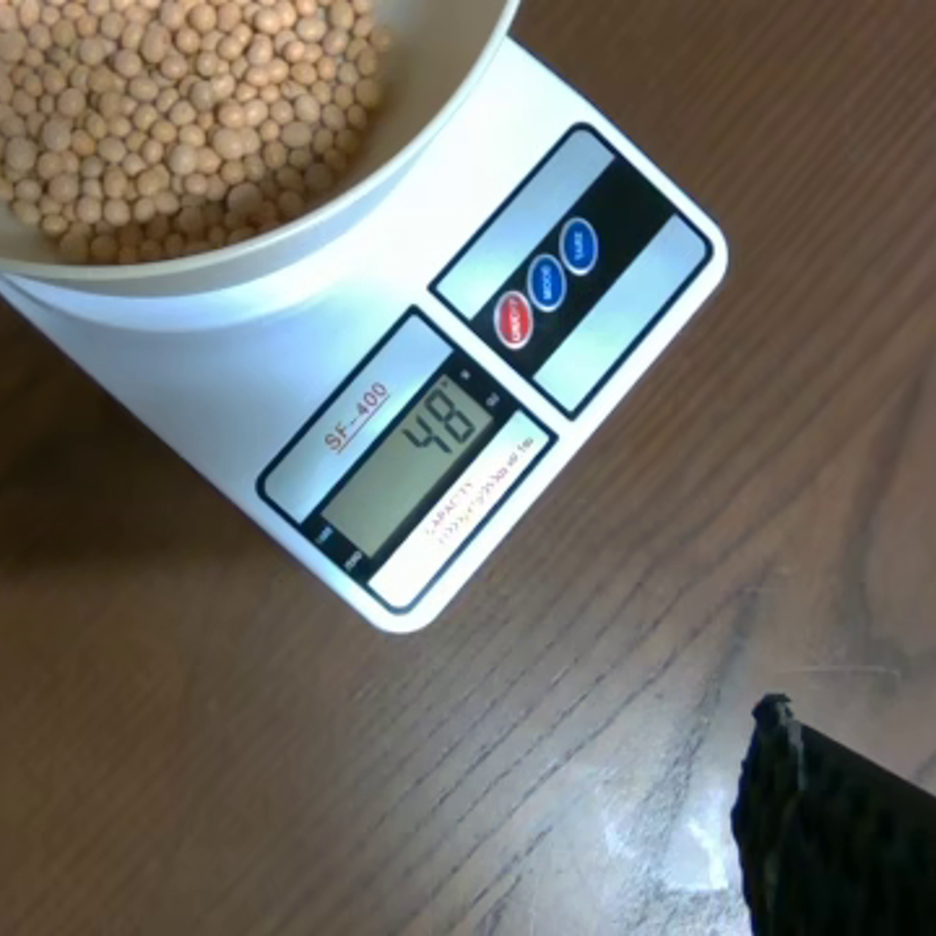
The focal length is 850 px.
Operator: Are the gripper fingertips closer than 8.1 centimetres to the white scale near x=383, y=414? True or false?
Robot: False.
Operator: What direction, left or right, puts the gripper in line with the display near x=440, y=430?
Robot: Right, no doubt.
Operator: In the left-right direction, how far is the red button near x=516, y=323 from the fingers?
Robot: 4.6 centimetres to the right to line up with the red button near x=516, y=323.
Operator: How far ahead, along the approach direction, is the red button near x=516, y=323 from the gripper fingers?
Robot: 16.5 centimetres forward.
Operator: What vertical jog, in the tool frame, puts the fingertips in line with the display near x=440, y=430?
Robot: The gripper's vertical error to the display near x=440, y=430, expressed in its own frame, is 2.3 centimetres down.
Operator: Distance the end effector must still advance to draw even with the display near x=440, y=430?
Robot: It's 14.8 centimetres.
